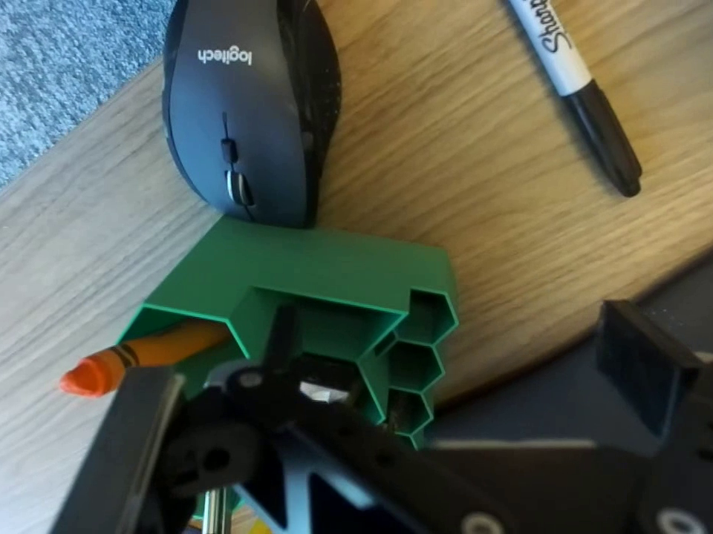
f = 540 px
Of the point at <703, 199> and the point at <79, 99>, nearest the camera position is the point at <703, 199>.
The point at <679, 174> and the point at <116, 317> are 280 millimetres apart.
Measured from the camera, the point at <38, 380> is 328 millimetres away.
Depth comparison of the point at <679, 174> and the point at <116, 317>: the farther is the point at <116, 317>.
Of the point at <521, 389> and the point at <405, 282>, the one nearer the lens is the point at <405, 282>.
